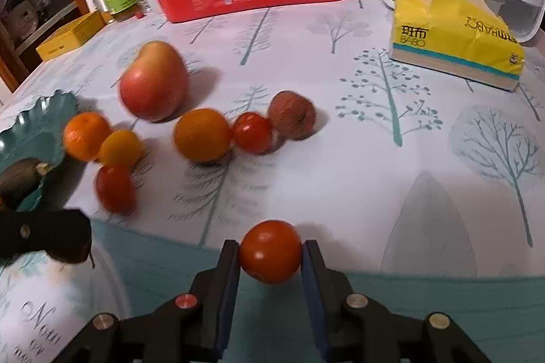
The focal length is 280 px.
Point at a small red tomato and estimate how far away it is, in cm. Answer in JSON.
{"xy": [271, 257], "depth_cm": 11.1}
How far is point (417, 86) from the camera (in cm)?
20.8
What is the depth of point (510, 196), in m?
0.136
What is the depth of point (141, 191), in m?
0.188
